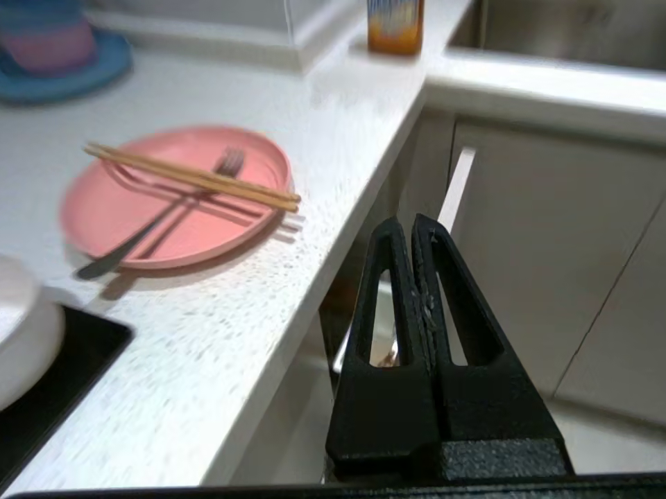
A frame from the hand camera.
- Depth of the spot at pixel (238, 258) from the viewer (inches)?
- 14.1 in.
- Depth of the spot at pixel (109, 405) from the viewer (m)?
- 0.273 m.
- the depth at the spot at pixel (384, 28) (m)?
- 0.611 m.
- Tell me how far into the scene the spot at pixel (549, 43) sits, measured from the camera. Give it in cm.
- 96.0 cm.
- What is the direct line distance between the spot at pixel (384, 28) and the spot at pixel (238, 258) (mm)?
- 423 mm.
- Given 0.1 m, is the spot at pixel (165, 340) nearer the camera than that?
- No.
